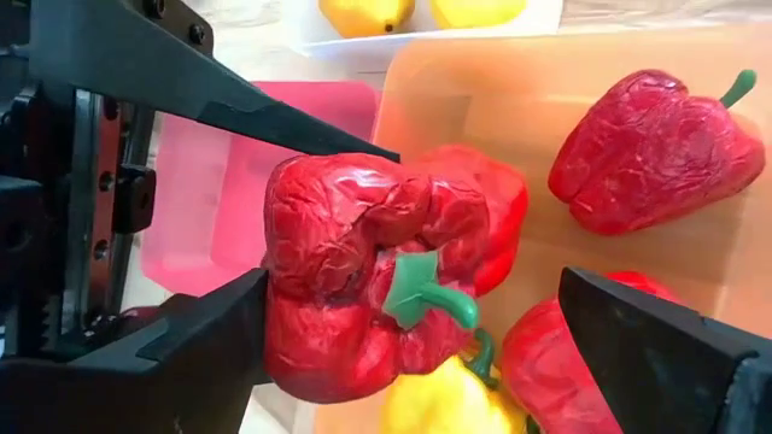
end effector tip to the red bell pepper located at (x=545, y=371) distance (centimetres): 7.4
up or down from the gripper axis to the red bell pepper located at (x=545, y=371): down
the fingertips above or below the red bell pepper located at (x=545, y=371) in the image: above
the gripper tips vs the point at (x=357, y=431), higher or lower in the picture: higher
